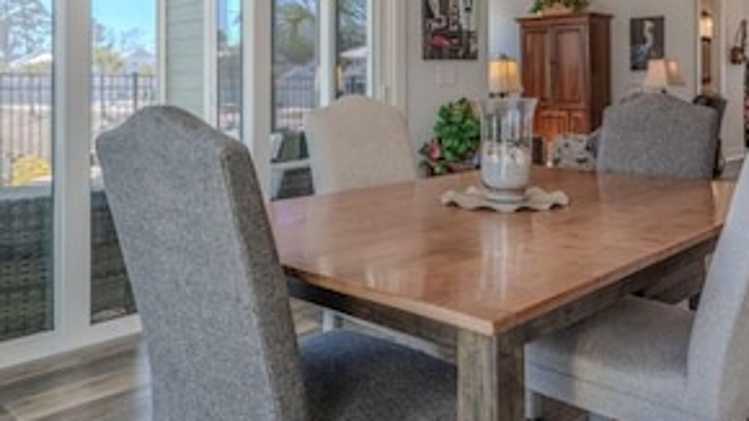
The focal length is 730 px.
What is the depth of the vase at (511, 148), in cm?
207.0
